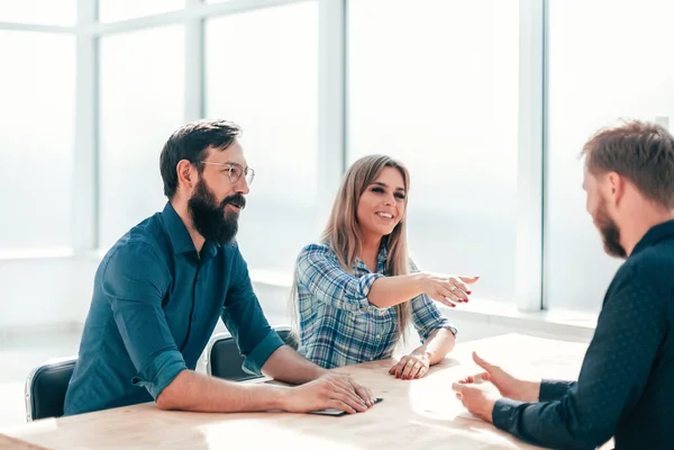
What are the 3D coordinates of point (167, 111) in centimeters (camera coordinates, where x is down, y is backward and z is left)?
(-84, -647, 126)

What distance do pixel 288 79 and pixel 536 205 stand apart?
2124mm

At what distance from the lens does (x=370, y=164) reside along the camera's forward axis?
3.20 meters

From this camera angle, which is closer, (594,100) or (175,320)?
(175,320)

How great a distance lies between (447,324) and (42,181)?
489 cm

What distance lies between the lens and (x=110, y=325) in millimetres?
2348

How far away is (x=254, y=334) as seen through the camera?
2631 millimetres

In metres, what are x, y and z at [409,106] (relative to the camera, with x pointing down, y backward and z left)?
(-0.65, -4.78, -0.40)

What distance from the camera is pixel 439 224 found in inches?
182

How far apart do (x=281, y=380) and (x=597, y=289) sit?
1.97 metres

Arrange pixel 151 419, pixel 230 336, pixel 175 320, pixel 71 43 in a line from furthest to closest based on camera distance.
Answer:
pixel 71 43, pixel 230 336, pixel 175 320, pixel 151 419

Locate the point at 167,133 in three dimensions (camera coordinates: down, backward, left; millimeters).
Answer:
(-683, -6461, 1261)

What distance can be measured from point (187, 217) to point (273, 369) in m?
0.51

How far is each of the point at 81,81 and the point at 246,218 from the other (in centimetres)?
219

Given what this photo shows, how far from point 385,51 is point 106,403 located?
10.2 feet

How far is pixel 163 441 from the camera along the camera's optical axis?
1.80 metres

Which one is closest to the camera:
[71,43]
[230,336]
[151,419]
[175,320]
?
[151,419]

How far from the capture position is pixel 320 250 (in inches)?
118

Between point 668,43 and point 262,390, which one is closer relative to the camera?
point 262,390

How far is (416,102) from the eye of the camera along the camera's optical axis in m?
4.74

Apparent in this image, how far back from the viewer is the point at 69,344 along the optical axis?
21.5ft

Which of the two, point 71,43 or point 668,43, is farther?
point 71,43

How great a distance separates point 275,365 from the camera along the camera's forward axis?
2.55 metres
